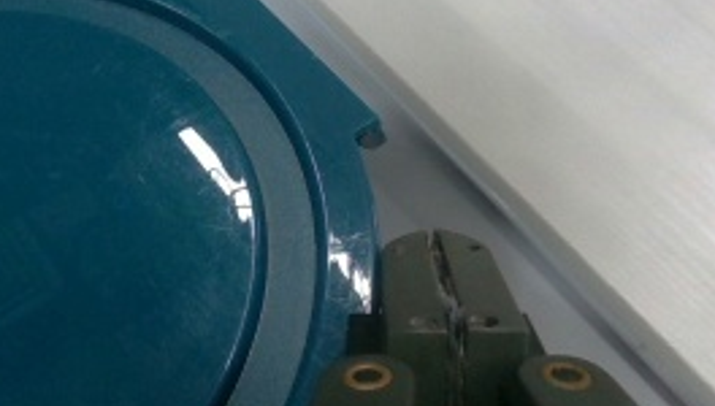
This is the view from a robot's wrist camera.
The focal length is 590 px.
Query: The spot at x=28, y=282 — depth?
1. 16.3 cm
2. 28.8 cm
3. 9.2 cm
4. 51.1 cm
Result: 3
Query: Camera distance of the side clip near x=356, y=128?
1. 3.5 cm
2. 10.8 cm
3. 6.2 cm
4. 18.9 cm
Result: 2
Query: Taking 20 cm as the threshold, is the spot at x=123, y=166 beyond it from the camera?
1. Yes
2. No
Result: 2
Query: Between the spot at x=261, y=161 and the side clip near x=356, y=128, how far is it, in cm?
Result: 1.8 cm.
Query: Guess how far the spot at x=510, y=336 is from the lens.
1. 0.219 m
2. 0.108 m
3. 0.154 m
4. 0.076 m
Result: 4
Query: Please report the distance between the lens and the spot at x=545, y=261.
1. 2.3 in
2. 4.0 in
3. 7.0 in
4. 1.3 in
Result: 3
